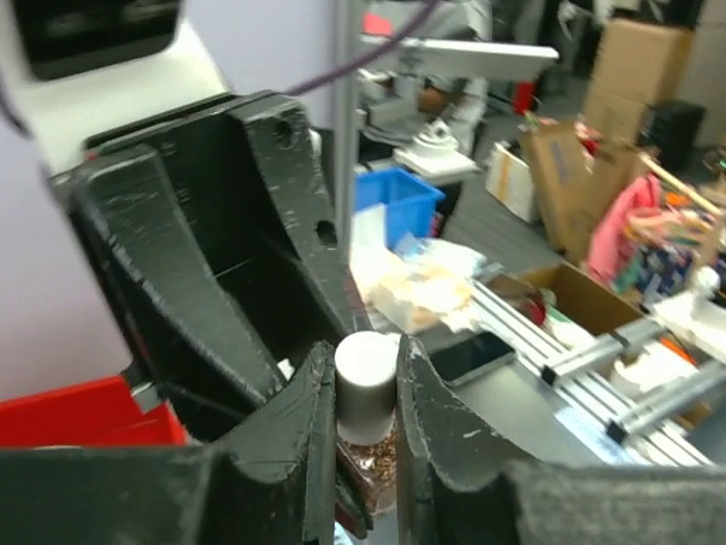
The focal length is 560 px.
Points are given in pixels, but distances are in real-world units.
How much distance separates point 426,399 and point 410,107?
3.068 feet

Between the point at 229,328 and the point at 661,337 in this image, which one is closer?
the point at 229,328

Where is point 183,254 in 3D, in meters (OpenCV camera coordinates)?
(-0.048, -0.005, 0.149)

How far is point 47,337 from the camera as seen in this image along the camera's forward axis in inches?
26.44

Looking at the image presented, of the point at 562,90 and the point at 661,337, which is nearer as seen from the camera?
the point at 661,337

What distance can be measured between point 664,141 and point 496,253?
1.763 metres

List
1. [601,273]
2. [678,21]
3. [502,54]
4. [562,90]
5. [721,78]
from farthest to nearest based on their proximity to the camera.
[562,90], [721,78], [678,21], [601,273], [502,54]

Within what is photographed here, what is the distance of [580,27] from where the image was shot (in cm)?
455.3

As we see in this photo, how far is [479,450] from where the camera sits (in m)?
0.076

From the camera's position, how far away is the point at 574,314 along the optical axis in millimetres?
1636

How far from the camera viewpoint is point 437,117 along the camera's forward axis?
1.403 metres

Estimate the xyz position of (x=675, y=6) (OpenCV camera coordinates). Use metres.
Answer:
(2.122, -1.803, 3.742)

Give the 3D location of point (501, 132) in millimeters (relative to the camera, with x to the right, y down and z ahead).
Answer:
(1025, -1034, 4115)

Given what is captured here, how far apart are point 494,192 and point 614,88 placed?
1345 millimetres

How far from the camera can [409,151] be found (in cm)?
142.6

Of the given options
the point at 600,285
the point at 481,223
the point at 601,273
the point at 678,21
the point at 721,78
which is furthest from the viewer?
the point at 721,78

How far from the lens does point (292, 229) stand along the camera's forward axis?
0.536 feet

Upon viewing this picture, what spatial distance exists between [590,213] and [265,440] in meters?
2.861

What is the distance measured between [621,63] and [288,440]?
4.376 m

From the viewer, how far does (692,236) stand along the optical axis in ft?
6.701

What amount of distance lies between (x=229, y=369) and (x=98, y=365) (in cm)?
66.3

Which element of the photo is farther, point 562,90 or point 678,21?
point 562,90

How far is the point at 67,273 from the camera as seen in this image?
0.647 meters
